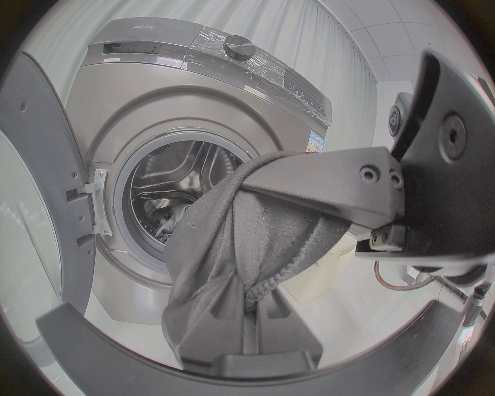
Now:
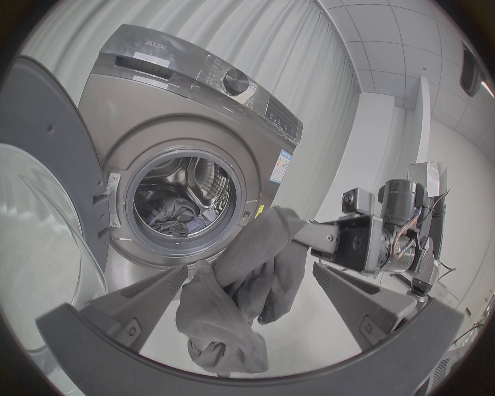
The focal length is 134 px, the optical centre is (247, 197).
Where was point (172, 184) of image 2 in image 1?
[186, 191]
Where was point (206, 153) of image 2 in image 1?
[211, 135]
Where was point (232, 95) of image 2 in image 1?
[237, 61]
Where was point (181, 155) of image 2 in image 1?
[178, 138]
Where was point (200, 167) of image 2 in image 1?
[218, 170]
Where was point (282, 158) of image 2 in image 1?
[313, 142]
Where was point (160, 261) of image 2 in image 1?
[164, 280]
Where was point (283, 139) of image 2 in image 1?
[310, 116]
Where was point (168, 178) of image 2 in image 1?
[181, 183]
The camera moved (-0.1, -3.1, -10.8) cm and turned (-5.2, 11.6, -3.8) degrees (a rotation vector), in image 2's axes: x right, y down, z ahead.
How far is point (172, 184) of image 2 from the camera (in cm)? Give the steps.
In image 1: (186, 191)
Lens distortion: too large to triangulate
Depth by eye ≈ 55.2 cm
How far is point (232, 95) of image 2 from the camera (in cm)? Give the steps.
In image 1: (237, 61)
Lens distortion: too large to triangulate
Depth by eye ≈ 25.5 cm
